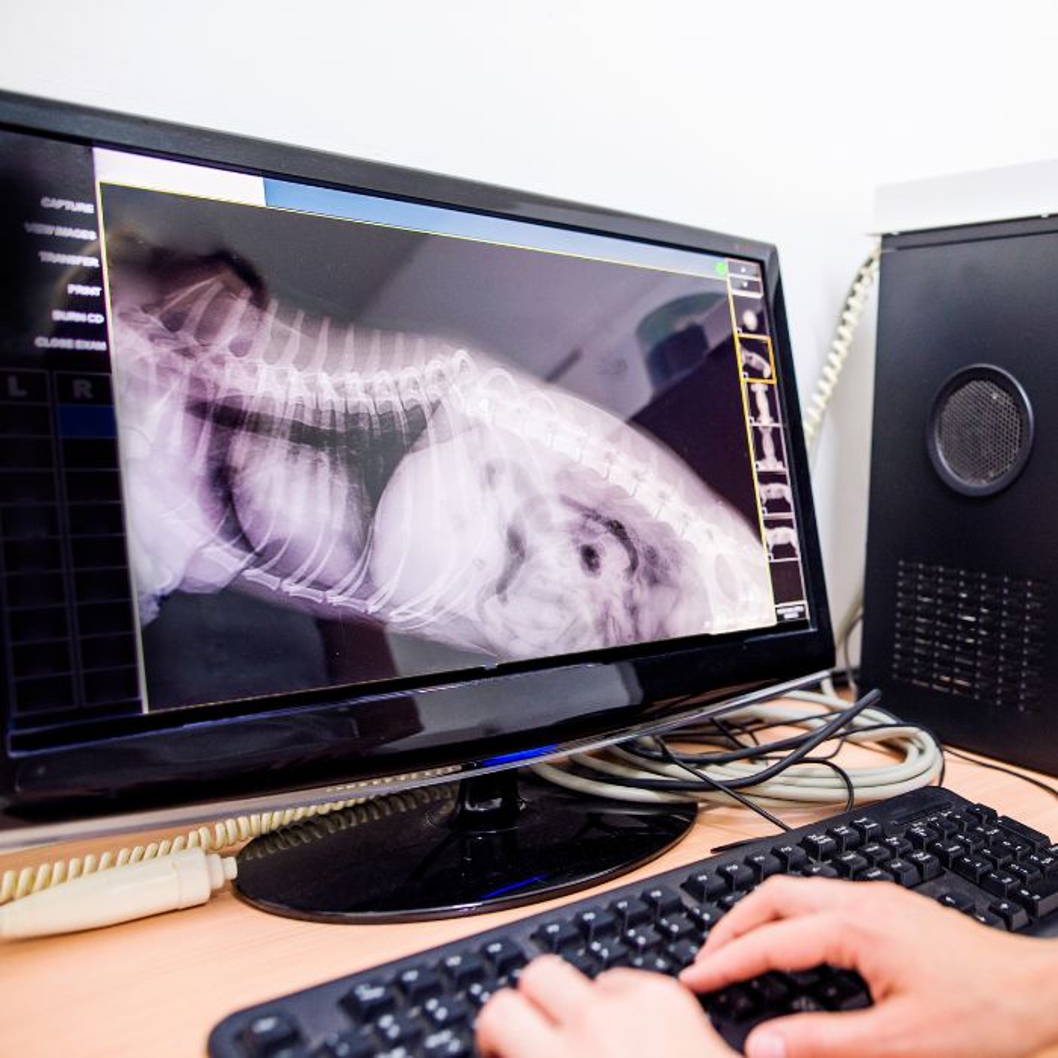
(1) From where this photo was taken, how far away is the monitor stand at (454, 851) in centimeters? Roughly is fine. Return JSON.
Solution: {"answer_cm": 70}
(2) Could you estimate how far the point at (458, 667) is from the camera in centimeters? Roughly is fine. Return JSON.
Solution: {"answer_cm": 68}
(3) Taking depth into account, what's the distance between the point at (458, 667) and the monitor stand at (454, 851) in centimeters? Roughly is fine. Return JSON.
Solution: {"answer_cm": 9}
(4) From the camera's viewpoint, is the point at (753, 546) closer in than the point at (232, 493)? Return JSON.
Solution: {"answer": false}
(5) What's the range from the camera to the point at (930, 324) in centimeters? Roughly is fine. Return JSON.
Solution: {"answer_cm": 89}
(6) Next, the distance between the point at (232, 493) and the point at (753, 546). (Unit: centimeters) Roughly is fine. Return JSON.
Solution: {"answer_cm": 30}
